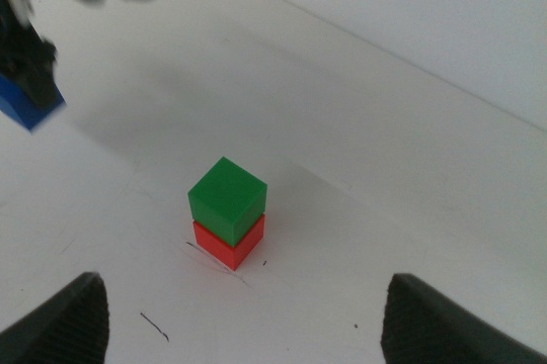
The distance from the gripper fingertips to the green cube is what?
Distance from the claw tips to the green cube is estimated at 0.269m.
